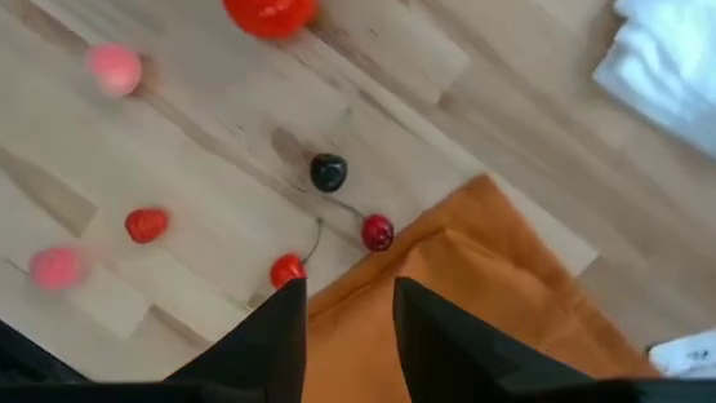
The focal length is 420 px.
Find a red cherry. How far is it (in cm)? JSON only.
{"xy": [378, 229], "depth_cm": 26.6}
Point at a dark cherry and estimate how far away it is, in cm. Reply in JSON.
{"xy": [329, 165], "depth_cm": 25.5}
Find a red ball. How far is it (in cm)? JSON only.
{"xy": [270, 13], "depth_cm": 22.1}
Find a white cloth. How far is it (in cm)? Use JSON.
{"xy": [659, 69], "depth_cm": 22.9}
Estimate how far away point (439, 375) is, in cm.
7.6
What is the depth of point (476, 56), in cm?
24.8
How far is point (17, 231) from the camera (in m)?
0.308
